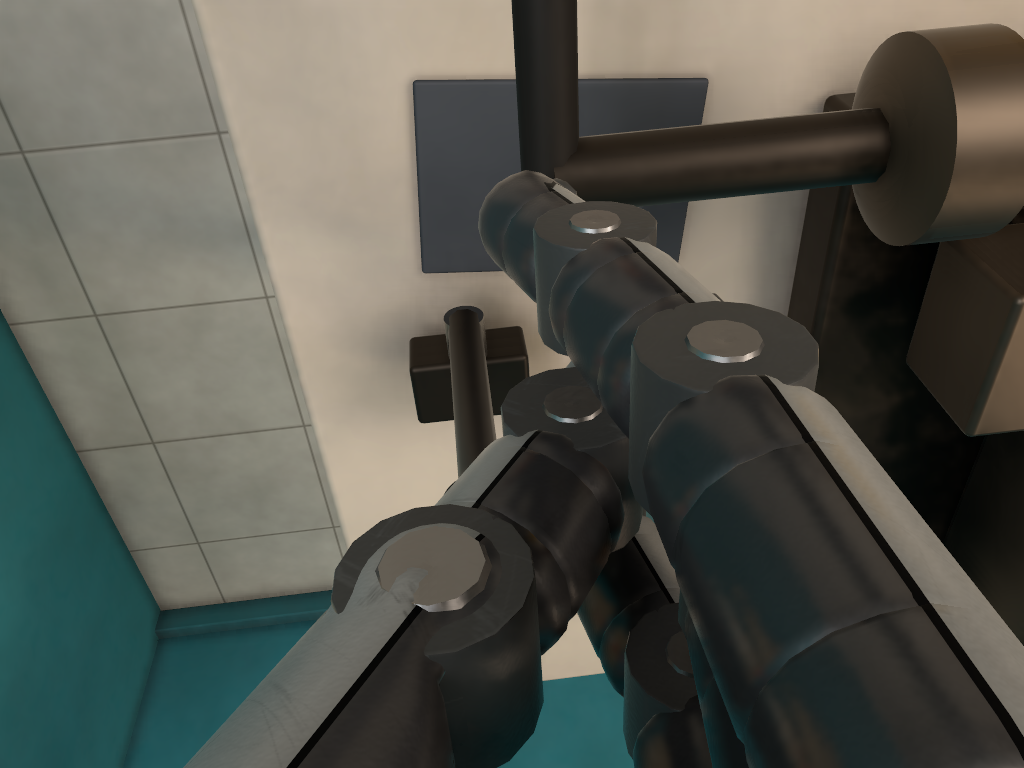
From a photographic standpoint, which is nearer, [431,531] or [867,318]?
[431,531]

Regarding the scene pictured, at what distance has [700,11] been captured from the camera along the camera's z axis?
47.6cm

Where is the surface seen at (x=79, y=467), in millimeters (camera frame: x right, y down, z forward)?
(-859, 166, 1620)

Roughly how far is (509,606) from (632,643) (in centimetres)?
3.2

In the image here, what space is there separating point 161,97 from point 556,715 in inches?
53.44

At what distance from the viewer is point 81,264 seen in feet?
4.50

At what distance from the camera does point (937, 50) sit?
14.03 inches

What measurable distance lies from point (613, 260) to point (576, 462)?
2.5 centimetres

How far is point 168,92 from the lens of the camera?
1.22 meters

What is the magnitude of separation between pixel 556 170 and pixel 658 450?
0.32 metres

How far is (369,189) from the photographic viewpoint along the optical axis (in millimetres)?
522

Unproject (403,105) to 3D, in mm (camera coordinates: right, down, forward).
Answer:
(-65, -168, 492)

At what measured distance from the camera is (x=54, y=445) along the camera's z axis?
1.53 meters

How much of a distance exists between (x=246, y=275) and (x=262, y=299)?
0.174 feet

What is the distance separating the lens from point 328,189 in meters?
0.52

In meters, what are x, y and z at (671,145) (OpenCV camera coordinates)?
(0.073, -0.110, 0.376)

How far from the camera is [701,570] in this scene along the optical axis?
0.202ft

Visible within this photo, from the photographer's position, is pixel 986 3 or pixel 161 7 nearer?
pixel 986 3

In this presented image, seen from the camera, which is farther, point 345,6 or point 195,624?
point 195,624

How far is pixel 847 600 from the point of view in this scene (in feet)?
0.17

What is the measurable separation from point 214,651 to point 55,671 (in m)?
0.44

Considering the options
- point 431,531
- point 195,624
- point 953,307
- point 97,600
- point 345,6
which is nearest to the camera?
point 431,531

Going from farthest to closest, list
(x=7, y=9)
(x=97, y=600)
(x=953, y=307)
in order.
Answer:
(x=97, y=600), (x=7, y=9), (x=953, y=307)
